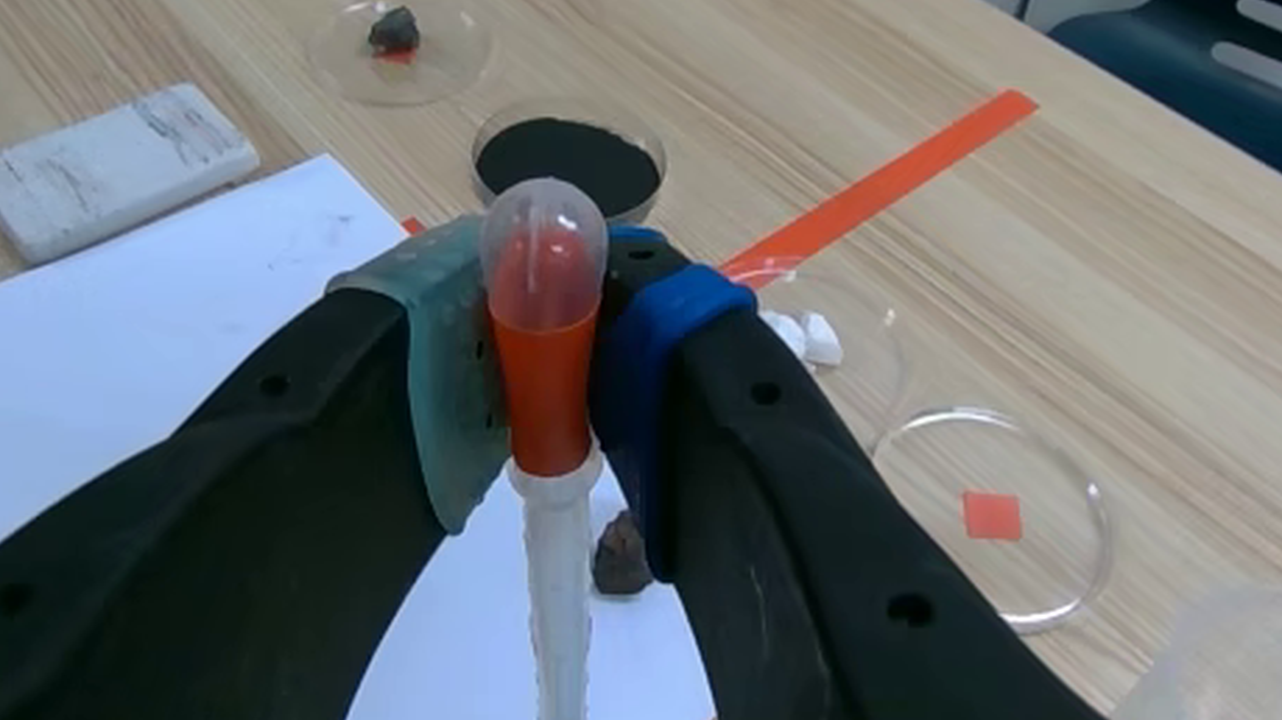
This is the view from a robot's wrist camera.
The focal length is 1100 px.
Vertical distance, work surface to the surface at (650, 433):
26.5 cm.
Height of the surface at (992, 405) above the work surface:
0.0 cm.
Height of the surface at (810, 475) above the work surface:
28.2 cm.
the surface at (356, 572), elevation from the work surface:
26.2 cm.
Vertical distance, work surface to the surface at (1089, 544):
0.0 cm.
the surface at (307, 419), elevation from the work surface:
27.7 cm.
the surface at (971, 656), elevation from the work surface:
28.9 cm.
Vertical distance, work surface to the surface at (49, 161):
1.5 cm.
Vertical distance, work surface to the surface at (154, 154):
1.5 cm.
